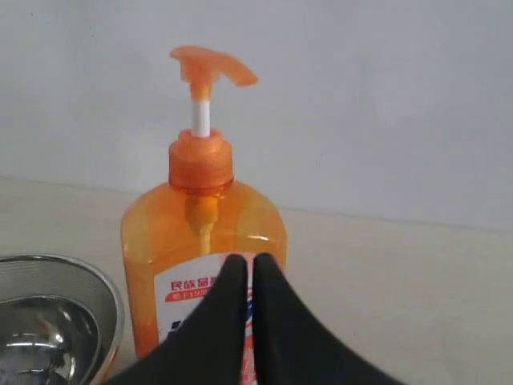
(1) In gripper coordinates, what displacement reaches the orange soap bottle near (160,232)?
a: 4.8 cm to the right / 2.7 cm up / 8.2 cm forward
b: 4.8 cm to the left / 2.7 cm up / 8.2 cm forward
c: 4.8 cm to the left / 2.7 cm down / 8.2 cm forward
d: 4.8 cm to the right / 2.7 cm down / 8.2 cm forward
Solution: c
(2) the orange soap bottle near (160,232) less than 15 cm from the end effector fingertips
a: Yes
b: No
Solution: a
